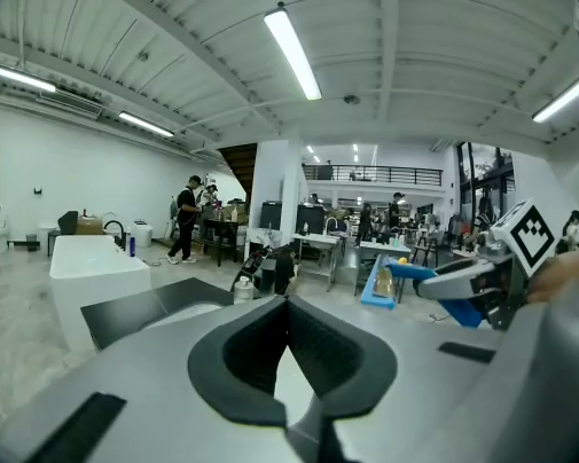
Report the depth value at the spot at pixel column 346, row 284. 2850 millimeters
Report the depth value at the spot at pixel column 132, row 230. 3198 millimeters
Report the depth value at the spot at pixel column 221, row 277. 2643 millimeters
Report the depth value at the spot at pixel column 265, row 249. 2103 millimeters
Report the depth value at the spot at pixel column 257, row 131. 3150 millimeters
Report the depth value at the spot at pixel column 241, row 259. 3582 millimeters
